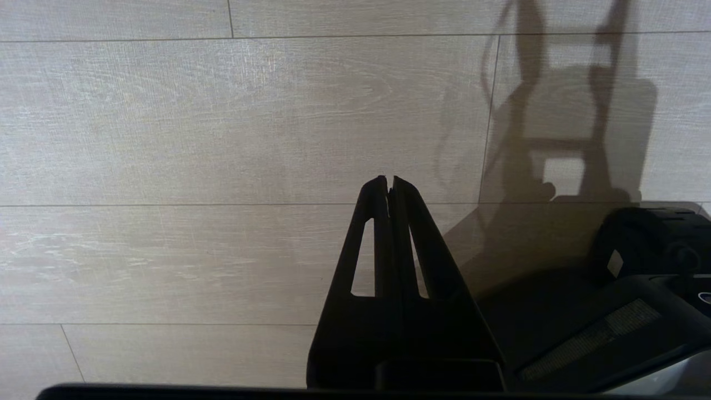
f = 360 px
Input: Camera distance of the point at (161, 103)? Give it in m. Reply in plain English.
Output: 0.420m, roughly.
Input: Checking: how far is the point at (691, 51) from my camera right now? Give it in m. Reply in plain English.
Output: Depth: 0.388m.
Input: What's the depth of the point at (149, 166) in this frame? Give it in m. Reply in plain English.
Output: The depth is 0.450m.
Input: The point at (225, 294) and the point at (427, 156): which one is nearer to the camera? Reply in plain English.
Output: the point at (427, 156)
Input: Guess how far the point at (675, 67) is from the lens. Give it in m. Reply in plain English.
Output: 0.395m.
